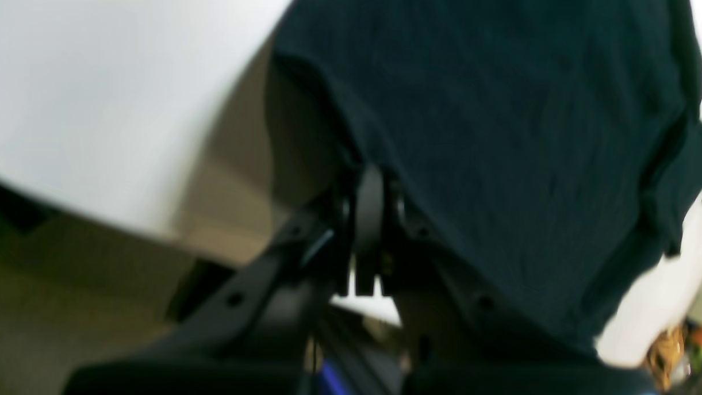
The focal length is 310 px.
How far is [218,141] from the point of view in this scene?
0.122m

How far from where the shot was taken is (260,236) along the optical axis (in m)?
0.142

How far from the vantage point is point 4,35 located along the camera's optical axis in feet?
0.290

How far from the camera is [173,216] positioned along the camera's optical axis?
12.3 centimetres

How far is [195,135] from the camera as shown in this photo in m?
0.118

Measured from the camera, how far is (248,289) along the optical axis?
0.213 feet

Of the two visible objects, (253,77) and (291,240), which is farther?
(253,77)

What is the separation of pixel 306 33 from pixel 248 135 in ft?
0.153

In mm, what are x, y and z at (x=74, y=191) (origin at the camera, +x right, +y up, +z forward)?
(-92, 2, 106)

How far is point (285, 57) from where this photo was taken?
123 millimetres

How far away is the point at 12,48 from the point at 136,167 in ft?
0.144

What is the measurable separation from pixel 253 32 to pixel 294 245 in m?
0.085

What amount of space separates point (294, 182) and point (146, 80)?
0.063 metres

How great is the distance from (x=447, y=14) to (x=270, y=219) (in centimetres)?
13.6

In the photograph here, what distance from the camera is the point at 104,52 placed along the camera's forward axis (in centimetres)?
9.9

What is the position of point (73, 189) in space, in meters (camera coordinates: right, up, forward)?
(-0.092, 0.003, 0.106)

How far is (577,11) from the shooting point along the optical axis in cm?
20.6

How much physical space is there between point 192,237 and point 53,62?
2.76 inches

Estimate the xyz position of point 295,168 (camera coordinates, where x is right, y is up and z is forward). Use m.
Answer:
(-0.024, 0.013, 0.137)

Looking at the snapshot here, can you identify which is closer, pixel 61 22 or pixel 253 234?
pixel 61 22
